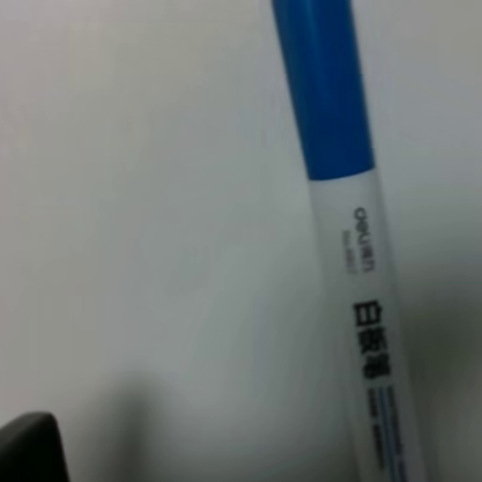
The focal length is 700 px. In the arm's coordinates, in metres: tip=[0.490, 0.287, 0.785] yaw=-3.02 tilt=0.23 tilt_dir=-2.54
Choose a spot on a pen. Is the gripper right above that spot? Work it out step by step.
Pen: at (316, 28)
Where the gripper would land: (309, 358)
Gap right in the image: about 0.001 m
Gap up in the image: about 0.072 m
Image right, in the arm's axes = (cos(yaw), sin(yaw)) = (cos(-3.02), sin(-3.02)) = (-0.993, -0.121)
Image up, in the arm's axes = (-sin(yaw), cos(yaw)) = (0.121, -0.993)
Move = gap right * image right + gap up * image up = 0.001 * (-0.993, -0.121) + 0.072 * (0.121, -0.993) = (0.008, -0.072) m
New position = tip + move = (0.490, 0.287) + (0.008, -0.072) = (0.498, 0.215) m
Length of the move = sqrt(0.008^2 + (-0.072)^2) = 0.072 m
Lined up (within 0.02 m)? 0.072 >= 0.02, so no
